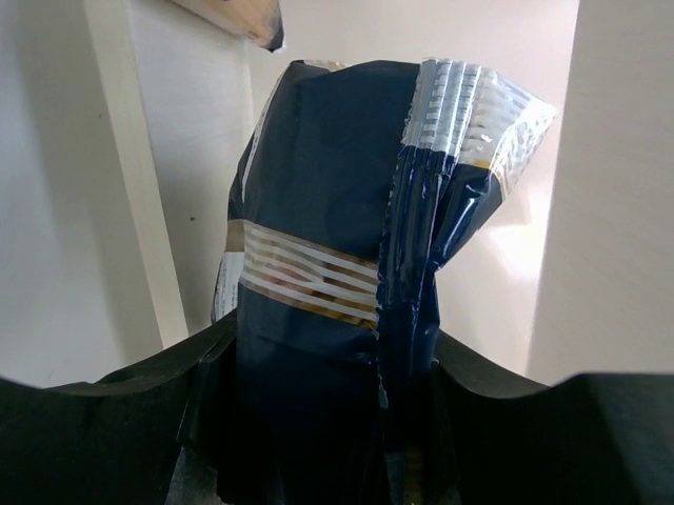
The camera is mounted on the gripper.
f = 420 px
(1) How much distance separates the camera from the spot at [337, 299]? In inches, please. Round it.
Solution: That's 3 in.
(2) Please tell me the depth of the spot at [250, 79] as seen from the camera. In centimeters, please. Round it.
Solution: Around 35 cm.
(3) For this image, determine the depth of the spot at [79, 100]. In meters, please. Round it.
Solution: Estimated at 0.23 m.
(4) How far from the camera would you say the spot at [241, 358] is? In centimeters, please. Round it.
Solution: Roughly 9 cm from the viewpoint.
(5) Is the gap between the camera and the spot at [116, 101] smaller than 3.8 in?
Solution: No
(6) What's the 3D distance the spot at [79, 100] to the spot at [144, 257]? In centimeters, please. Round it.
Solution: Looks like 11 cm.
